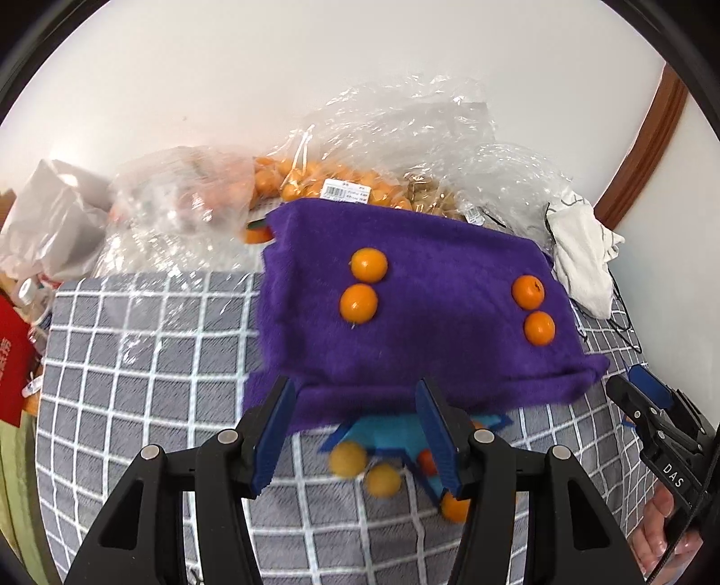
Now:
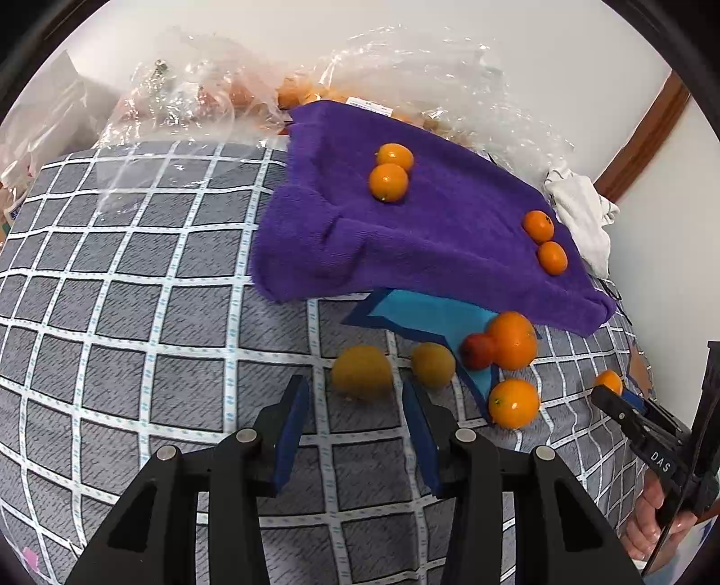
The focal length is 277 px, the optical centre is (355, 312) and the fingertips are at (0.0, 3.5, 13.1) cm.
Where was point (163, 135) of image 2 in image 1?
[156, 261]
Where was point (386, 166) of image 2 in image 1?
[356, 288]
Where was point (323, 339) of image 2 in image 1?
[304, 464]
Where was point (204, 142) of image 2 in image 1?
[193, 272]
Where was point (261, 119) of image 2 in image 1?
[242, 223]
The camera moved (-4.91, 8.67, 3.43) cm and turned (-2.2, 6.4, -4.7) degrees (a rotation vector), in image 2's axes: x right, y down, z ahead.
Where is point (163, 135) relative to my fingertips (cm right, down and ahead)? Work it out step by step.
Same point in image 1: (156, 261)
Lens distortion: too large to triangulate
Depth ≈ 16.1 cm
Right of the camera ≈ -16.8 cm
Down from the camera ≈ -15.5 cm
From the fingertips = (right, down, depth) - fingertips = (-16.8, -15.5, 16.1) - (0.0, 3.5, 13.1) = (-16.8, -19.0, 3.0) cm
Between the fingers? no
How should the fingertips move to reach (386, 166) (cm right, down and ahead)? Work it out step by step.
Same point in image 1: (356, 288)
Lens distortion: too large to triangulate
Depth ≈ 19.3 cm
Right of the camera ≈ 2.4 cm
Down from the camera ≈ -11.3 cm
From the fingertips = (right, down, depth) - fingertips = (2.4, -11.3, 19.3) - (0.0, 3.5, 13.1) = (2.4, -14.8, 6.2) cm
Between the fingers? no
